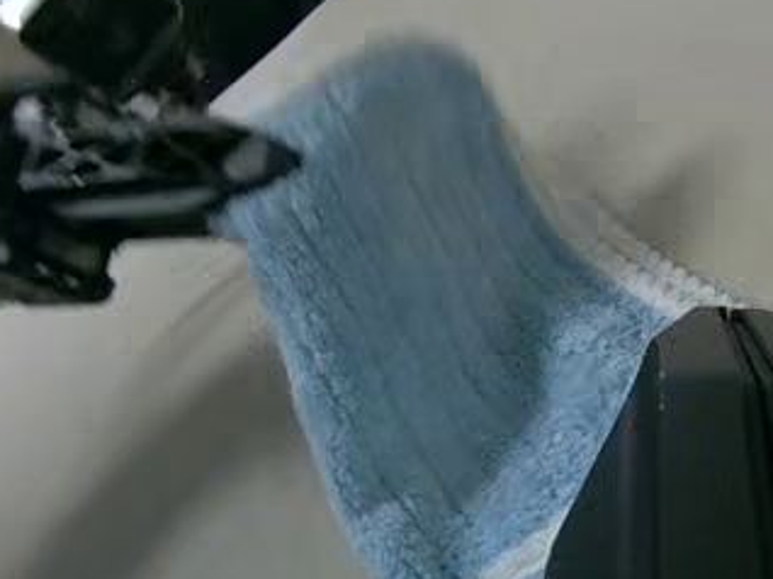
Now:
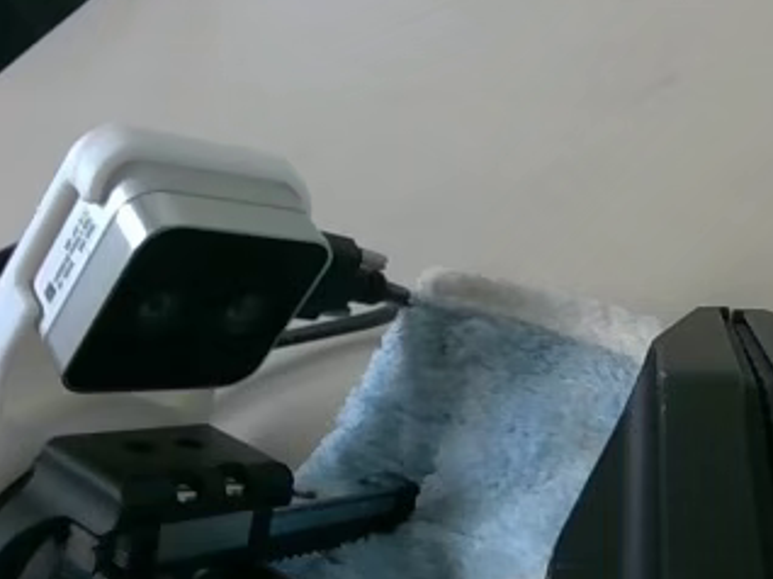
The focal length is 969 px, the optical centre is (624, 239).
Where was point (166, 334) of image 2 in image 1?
moved
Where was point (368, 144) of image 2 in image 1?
[653, 111]
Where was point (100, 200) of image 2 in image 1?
moved
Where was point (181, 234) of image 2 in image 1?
moved
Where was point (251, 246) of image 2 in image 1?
moved
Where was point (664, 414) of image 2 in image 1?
on the gripper
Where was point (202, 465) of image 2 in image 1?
moved
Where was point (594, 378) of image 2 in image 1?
out of view
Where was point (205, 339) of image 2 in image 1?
moved
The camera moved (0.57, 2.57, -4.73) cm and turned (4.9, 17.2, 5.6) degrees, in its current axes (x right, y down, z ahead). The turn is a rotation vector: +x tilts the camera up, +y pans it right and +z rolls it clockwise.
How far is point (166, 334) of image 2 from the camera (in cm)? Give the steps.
Same point in image 1: it moved, so can't triangulate
Depth ≈ 18.2 cm
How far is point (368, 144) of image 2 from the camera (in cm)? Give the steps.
Same point in image 1: (653, 111)
Lens distortion: small
With the camera's turn undone = (653, 111) rotated by (-4.9, -17.2, -5.6) degrees = (348, 204)
Disparity in y = 204 − 144 = 60 px
Pixels from centre = 204 − 239 = -35 px
Depth = (focal length × move down − pixels from centre × move ahead) / disparity = (969 × 2.57 − (-35) × (-4.73)) / 60 = (2490.33 − 165.55) / 60 = 2324.78 / 60 = 38.7 cm
